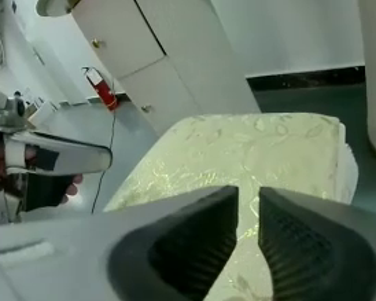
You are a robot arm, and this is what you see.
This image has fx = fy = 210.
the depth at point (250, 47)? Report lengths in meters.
0.828 m, roughly.
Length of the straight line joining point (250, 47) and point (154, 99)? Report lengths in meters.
Roughly 0.552 m.
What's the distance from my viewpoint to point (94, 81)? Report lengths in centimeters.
Roughly 189.0 cm.
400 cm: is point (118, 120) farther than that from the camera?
no
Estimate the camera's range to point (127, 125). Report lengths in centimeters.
Estimated at 176.1 cm.
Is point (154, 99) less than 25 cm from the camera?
no
